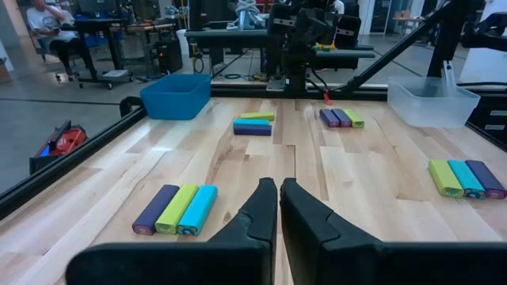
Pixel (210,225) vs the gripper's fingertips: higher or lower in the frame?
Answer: In the frame, pixel (210,225) appears lower than the gripper's fingertips.
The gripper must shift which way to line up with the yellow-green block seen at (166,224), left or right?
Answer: Hmm, left.
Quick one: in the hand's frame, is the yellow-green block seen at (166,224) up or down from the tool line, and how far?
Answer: A correction of 5.0 inches down.
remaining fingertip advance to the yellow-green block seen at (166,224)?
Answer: 5.6 inches.
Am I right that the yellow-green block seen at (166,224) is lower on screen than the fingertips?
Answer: Yes.
